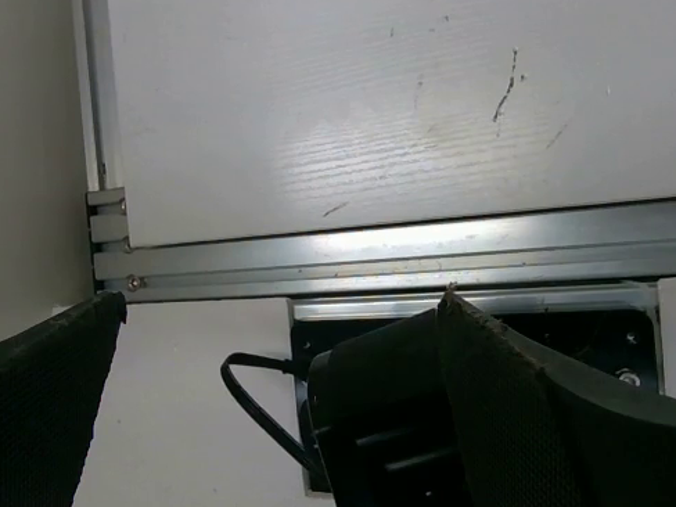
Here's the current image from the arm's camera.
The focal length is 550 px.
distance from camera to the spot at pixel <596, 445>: 7.4 centimeters
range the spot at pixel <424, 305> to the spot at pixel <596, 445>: 25.5 centimeters
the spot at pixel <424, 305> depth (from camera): 32.8 centimeters
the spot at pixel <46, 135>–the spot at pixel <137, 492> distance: 27.6 centimeters
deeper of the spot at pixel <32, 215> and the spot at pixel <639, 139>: The spot at pixel <32, 215>
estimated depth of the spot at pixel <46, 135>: 39.7 centimeters
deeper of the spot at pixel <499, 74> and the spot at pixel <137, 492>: The spot at pixel <137, 492>
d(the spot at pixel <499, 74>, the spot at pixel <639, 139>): 8.0 centimeters
